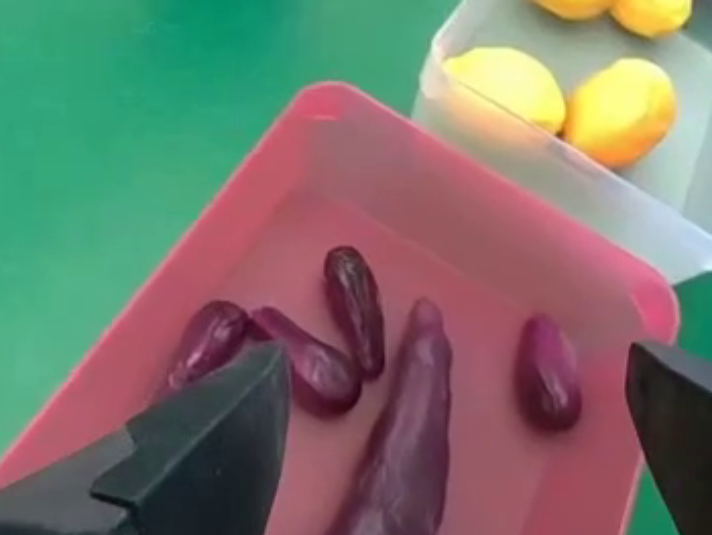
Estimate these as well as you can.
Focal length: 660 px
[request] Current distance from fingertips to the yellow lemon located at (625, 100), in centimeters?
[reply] 29.4cm
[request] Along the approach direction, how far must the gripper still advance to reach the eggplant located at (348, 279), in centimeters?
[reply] 17.8cm
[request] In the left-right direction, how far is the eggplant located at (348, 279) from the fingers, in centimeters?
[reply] 3.3cm to the left
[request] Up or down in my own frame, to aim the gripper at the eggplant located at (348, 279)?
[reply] down
